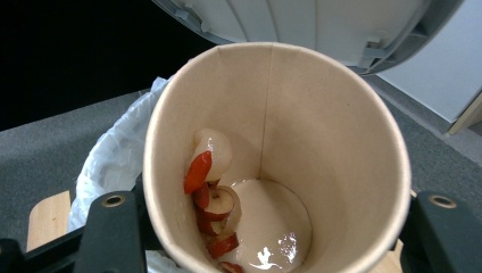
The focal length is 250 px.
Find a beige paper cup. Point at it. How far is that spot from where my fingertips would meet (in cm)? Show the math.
Where the fingertips would meet: pixel (260, 150), depth ≈ 11.2 cm
Beige paper cup: pixel (304, 118), depth ≈ 12.9 cm
Forward = object depth - fingertip depth = 12.9 - 11.2 = 1.7 cm
Right of the fingertips ≈ 2.4 cm
Down from the fingertips ≈ -1.6 cm
Straight-line distance = √(forward² + right² + down²) = √(1.7² + 2.4² + (-1.6)²) = 3.3 cm
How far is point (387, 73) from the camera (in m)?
1.516
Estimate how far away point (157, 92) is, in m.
0.231
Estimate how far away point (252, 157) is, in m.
0.173
